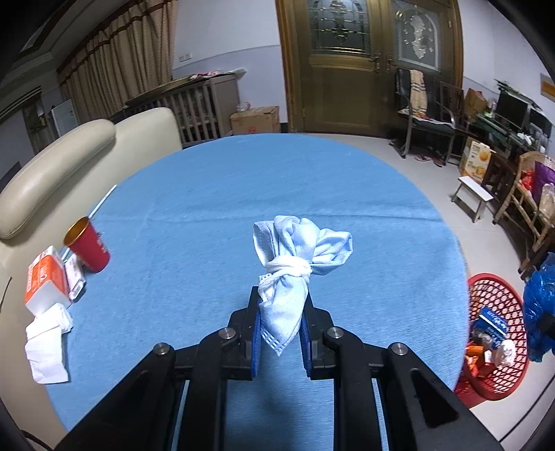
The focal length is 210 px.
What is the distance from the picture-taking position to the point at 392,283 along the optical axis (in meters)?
0.225

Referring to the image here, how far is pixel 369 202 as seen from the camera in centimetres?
33.4

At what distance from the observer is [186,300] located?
23.8cm

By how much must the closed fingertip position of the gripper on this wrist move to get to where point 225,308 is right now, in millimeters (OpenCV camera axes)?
(-57, 45, 98)

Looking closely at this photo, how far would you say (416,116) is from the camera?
151.2 cm

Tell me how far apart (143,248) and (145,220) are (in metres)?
0.087

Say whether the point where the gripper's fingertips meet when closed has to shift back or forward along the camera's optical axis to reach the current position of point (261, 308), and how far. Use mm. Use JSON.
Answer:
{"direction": "back", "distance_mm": 34}

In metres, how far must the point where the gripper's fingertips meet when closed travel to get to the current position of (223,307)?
0.123

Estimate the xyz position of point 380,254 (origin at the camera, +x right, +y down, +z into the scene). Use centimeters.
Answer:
(13.7, 2.2, 25.7)

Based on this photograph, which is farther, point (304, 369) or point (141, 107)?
point (141, 107)

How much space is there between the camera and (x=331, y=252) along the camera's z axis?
12.0 centimetres

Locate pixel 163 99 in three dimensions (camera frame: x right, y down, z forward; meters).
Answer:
(-1.141, -1.395, 1.587)

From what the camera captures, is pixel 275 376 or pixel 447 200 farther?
pixel 447 200

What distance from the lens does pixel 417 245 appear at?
257 mm

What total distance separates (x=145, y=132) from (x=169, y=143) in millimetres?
155

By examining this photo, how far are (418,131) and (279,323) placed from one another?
111.95 inches

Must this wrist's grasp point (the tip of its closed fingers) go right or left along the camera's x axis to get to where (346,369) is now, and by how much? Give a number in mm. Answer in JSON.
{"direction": "right", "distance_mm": 23}

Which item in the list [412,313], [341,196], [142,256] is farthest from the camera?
[341,196]

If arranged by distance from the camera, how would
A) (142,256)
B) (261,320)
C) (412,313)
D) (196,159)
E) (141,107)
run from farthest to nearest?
(141,107) > (196,159) > (142,256) > (412,313) > (261,320)

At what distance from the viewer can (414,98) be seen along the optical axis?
157.1 centimetres

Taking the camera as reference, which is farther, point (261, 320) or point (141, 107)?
point (141, 107)

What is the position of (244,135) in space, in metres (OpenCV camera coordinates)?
(-0.107, -0.338, 0.642)

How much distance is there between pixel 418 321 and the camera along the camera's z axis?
0.604 feet

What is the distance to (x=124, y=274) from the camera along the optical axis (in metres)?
0.274

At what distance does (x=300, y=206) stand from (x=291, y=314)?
266 millimetres

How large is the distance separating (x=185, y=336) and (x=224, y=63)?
2715 millimetres

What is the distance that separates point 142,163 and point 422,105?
8.547ft
